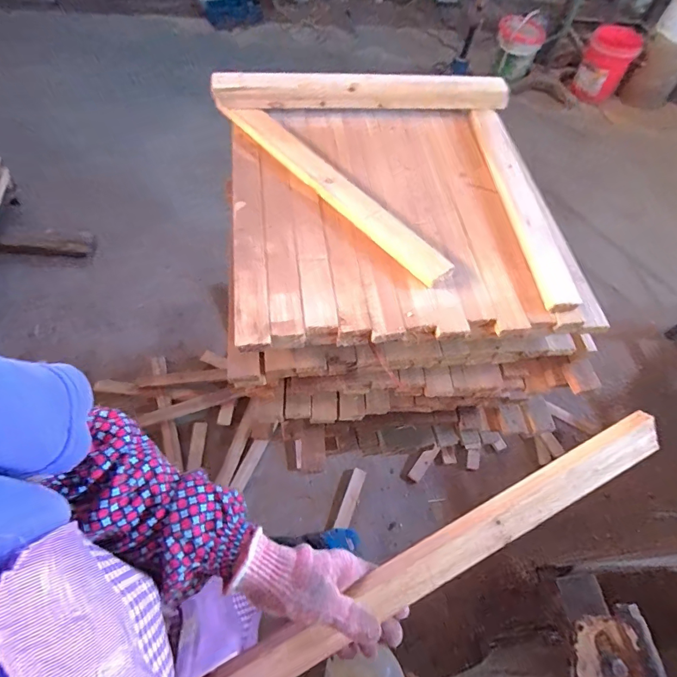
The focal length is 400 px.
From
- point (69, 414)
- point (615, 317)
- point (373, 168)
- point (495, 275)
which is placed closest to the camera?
point (69, 414)

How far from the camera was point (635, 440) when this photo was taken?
0.381 metres

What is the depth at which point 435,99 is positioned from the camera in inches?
28.35

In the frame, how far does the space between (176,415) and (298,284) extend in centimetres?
111.4

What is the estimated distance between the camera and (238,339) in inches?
18.70

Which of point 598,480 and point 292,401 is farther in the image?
point 292,401

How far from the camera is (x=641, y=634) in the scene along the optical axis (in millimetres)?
443

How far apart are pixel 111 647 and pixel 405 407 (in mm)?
528

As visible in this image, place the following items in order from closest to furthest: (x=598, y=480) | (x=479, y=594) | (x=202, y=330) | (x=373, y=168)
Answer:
(x=598, y=480)
(x=373, y=168)
(x=479, y=594)
(x=202, y=330)

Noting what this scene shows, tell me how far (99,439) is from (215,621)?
1.038 ft

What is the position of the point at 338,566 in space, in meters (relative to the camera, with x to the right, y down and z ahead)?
(0.001, 0.212, 0.364)

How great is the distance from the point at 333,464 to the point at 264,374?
3.101 ft

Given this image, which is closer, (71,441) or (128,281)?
(71,441)

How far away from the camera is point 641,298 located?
6.523 ft

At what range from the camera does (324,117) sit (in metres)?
0.709

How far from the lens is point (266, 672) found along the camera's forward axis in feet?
1.148

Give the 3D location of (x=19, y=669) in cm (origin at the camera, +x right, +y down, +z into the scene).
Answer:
(-13.7, 14.3, 17.2)

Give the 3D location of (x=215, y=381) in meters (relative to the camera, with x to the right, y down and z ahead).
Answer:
(-0.453, 0.159, 1.479)

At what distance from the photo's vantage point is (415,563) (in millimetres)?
355

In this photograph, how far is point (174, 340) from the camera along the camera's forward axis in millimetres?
1660

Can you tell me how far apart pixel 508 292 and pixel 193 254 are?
1668 mm

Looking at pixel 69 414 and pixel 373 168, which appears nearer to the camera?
pixel 69 414

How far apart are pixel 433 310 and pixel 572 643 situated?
0.436m
